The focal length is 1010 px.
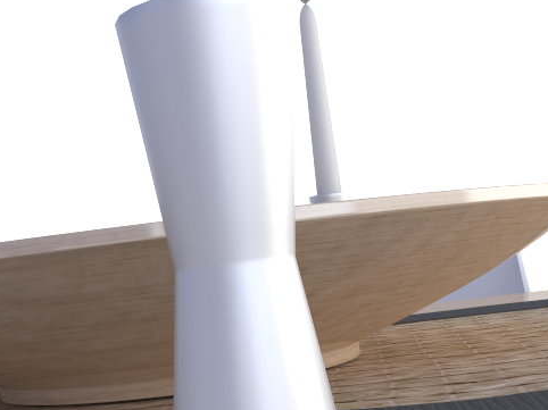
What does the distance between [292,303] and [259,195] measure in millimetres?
25

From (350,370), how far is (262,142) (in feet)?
1.10

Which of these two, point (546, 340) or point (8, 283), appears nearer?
point (8, 283)

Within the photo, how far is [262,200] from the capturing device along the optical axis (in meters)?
0.22

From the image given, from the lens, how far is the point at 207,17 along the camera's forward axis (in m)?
0.21

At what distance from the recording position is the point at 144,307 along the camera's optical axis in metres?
0.41

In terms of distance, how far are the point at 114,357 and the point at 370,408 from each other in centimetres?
13

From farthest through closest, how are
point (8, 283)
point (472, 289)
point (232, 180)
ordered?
point (472, 289), point (8, 283), point (232, 180)

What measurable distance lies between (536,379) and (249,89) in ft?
0.84

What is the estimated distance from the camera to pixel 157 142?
222mm

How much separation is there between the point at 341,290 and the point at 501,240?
9cm

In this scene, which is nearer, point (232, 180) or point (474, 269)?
point (232, 180)

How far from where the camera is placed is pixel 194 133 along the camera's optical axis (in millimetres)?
217

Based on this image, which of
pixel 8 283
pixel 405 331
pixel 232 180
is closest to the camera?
pixel 232 180

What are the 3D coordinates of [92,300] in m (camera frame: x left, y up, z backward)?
(0.07, -0.04, -0.40)

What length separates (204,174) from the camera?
217 millimetres

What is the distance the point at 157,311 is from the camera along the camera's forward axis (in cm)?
42

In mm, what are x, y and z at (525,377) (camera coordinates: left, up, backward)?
(-107, -74, -434)

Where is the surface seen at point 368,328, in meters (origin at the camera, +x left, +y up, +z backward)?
(-0.05, -0.06, -0.53)

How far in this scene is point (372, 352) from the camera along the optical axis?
2.03 feet

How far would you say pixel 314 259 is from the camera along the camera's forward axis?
0.41 meters

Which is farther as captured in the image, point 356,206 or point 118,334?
point 118,334

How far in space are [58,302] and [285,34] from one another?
21 cm
